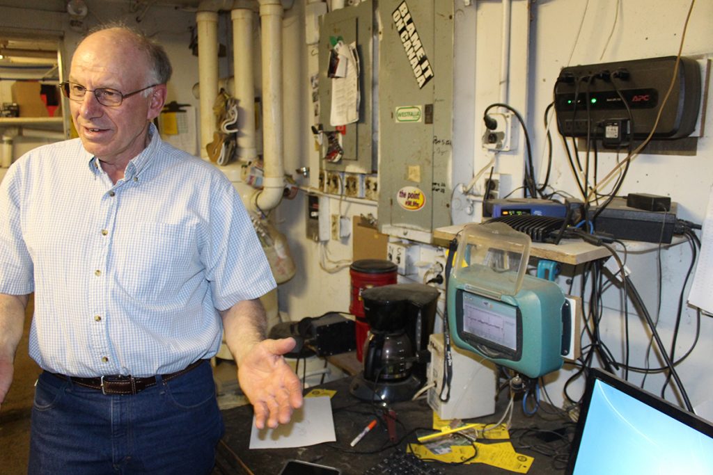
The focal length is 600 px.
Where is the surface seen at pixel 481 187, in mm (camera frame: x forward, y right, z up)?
(2105, 440, 177)

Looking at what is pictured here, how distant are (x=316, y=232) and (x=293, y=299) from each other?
578mm

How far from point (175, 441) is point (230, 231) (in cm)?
52

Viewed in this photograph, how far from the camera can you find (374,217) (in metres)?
2.79

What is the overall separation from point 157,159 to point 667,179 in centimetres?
133

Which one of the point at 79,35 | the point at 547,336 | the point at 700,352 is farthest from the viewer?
the point at 79,35

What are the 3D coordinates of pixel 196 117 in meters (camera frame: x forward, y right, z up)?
(3.96, -1.06, 0.80)

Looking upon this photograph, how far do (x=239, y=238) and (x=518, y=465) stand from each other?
91 centimetres

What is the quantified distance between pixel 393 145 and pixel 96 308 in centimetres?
140

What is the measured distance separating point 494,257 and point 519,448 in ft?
1.73

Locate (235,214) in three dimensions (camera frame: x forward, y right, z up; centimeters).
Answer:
(146, -29, 6)

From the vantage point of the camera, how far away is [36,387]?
58.4 inches

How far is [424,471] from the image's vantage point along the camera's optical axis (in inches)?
58.0

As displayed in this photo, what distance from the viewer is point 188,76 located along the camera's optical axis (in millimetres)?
3902

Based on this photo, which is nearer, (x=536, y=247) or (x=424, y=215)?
(x=536, y=247)

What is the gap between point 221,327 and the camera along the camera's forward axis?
1.54 m

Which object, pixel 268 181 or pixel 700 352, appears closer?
pixel 700 352

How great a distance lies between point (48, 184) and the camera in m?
1.41

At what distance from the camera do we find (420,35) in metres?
2.19

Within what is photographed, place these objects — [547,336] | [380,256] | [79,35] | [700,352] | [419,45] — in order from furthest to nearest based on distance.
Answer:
[79,35]
[380,256]
[419,45]
[700,352]
[547,336]

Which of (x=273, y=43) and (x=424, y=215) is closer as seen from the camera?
(x=424, y=215)

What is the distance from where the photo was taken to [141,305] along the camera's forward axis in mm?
1369

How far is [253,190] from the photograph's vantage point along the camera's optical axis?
10.7 feet
